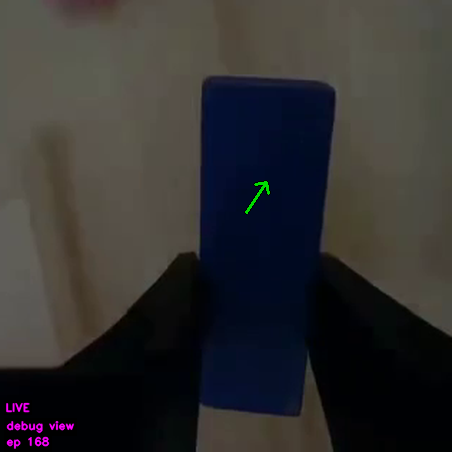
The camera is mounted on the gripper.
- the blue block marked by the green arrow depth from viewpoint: 9 centimetres.
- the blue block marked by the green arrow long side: 7 centimetres.
